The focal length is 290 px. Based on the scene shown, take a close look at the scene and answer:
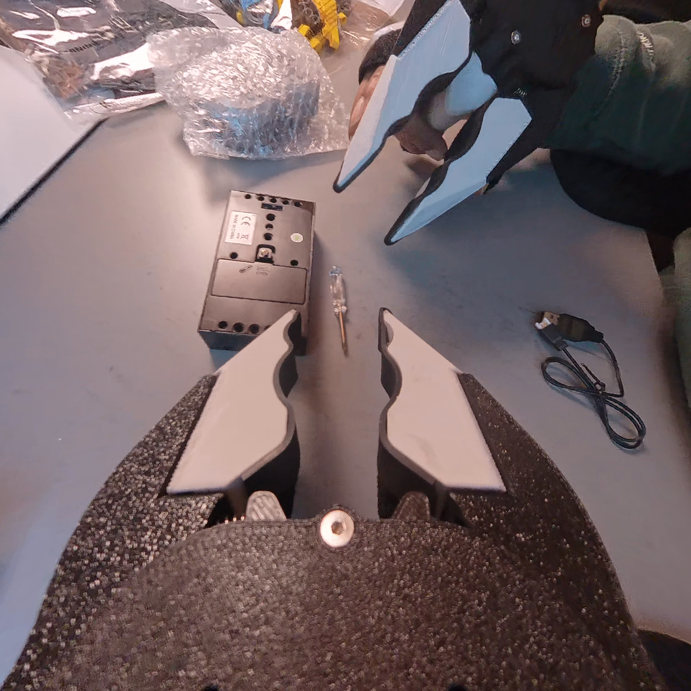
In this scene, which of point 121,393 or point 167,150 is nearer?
point 121,393

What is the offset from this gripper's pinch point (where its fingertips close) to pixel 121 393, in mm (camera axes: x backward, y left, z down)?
(0, 118, 40)

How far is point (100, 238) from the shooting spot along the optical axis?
7.29 inches

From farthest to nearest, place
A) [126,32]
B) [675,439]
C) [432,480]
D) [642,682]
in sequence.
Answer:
1. [126,32]
2. [675,439]
3. [432,480]
4. [642,682]

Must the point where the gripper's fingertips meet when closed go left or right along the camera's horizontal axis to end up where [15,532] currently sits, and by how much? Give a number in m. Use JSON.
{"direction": "left", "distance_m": 0.141}

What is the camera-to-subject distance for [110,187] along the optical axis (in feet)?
0.662

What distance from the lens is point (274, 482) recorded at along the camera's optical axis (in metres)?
0.069

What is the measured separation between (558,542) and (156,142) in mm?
320

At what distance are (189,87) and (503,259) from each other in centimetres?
26.9

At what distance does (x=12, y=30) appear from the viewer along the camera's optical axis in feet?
0.718

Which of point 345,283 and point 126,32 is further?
point 126,32

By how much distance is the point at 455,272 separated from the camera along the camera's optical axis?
22.9 centimetres

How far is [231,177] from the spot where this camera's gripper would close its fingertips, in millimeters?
163

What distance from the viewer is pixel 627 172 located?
295 mm

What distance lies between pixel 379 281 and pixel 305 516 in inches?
6.11

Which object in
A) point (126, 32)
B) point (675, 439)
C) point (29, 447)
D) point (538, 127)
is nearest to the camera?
point (29, 447)

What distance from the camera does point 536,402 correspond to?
194 millimetres

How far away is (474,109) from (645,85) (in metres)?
0.176

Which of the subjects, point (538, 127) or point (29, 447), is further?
point (538, 127)

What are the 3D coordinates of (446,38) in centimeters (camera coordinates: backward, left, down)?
(-14.3, -5.0, -15.2)

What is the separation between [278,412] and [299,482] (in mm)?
88

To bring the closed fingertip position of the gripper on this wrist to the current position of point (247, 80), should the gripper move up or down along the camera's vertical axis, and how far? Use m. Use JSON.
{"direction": "up", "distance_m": 0.180}

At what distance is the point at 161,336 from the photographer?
0.168 m

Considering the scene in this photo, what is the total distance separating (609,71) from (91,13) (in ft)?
1.391

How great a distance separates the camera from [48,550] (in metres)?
0.123

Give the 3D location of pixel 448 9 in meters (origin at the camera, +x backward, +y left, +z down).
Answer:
(-0.140, -0.050, -0.163)

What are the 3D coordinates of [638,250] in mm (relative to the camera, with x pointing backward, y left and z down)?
(-280, -283, -92)
